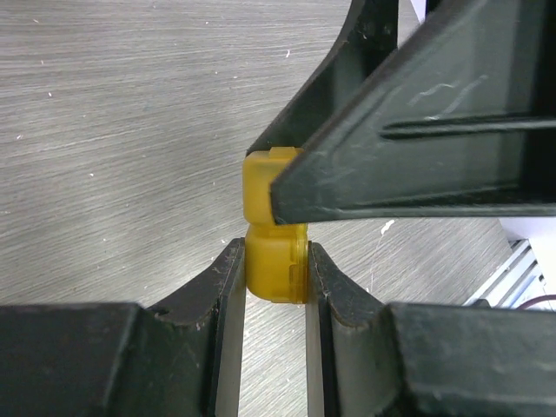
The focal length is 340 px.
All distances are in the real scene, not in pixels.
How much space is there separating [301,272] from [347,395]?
0.06 m

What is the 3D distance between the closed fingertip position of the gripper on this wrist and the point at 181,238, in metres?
0.17

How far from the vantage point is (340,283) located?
9.6 centimetres

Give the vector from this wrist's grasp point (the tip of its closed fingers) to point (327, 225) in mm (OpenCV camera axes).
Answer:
(57, 0, 234)

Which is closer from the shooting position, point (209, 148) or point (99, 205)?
point (99, 205)

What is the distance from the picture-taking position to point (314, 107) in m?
0.15

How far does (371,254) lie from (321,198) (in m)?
0.34

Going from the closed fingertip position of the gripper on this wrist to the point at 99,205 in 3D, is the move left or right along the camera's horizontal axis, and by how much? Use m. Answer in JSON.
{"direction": "left", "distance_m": 0.139}

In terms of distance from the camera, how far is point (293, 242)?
123mm

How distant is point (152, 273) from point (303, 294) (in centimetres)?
18.9

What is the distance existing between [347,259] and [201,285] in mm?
314

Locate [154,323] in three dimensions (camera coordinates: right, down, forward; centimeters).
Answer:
(-1.5, 1.4, 4.2)

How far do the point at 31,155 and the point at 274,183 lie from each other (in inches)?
9.53

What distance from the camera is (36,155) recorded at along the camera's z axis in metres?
0.25

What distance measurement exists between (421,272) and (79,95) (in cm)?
43.3

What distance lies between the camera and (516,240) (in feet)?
2.05

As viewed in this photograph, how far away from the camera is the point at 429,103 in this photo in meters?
0.09

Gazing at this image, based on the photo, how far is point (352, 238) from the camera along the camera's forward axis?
0.40 m

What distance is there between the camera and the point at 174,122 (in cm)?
31.5

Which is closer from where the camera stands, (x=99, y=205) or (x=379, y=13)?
(x=379, y=13)

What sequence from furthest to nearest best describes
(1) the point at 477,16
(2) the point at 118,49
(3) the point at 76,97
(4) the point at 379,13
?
(2) the point at 118,49 > (3) the point at 76,97 > (4) the point at 379,13 > (1) the point at 477,16

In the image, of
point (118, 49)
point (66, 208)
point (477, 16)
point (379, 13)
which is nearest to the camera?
point (477, 16)

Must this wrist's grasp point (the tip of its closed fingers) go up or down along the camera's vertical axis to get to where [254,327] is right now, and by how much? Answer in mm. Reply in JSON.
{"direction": "down", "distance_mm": 90}

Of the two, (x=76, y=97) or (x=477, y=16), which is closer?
(x=477, y=16)

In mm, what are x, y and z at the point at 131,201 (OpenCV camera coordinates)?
(-121, -7, 280)

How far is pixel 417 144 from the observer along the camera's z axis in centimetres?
9.0

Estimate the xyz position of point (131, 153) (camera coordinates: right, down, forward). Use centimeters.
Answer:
(-12.5, -4.8, 28.8)
